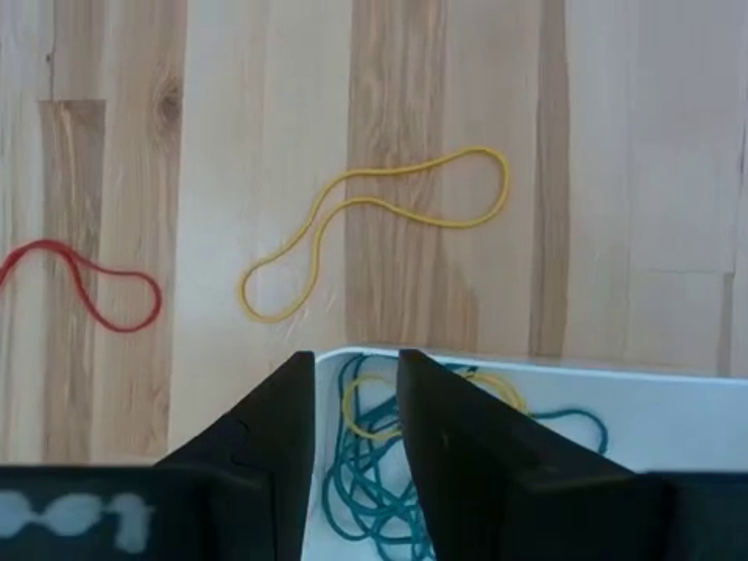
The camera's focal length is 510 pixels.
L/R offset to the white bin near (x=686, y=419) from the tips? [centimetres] right by 15.8 centimetres
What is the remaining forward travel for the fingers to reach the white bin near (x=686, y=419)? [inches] 3.8 inches
